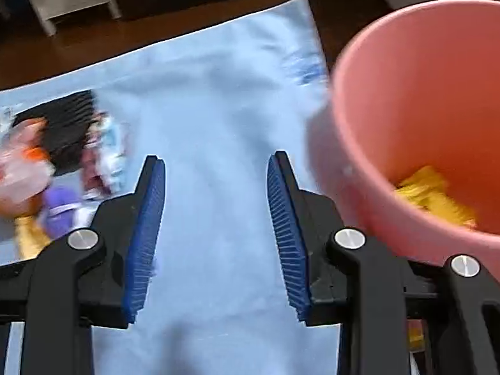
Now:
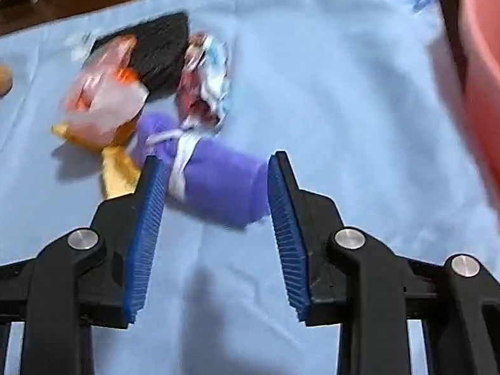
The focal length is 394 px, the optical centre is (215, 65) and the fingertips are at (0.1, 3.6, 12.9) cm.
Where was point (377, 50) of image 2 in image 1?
[259, 126]
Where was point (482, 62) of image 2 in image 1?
[342, 140]
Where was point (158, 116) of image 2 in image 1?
[62, 190]
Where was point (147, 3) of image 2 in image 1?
[60, 81]
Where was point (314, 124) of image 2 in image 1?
[199, 198]
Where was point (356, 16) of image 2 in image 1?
[243, 93]
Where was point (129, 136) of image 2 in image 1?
[40, 207]
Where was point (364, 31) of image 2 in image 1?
[249, 108]
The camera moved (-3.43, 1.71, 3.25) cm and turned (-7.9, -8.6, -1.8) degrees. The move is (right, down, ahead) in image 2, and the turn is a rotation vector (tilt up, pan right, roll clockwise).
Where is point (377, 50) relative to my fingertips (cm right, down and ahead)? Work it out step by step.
Same point in image 1: (259, 126)
Lens distortion: too large to triangulate
Estimated depth: about 24.3 cm
Right of the camera: about 10.6 cm
Down from the camera: about -1.0 cm
Offset = (right, down, depth) - fingertips = (10.6, -1.0, 24.3) - (0.1, 3.6, 12.9) = (10.5, -4.6, 11.4) cm
Between the fingers? no
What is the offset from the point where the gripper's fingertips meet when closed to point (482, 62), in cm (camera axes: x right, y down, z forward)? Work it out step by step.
Same point in image 1: (342, 140)
Lens distortion: too large to triangulate
Estimated depth: about 16.4 cm
Right of the camera: about 13.3 cm
Down from the camera: about -0.1 cm
Offset = (right, down, depth) - fingertips = (13.3, -0.1, 16.4) - (0.1, 3.6, 12.9) = (13.2, -3.7, 3.5) cm
Between the fingers? no
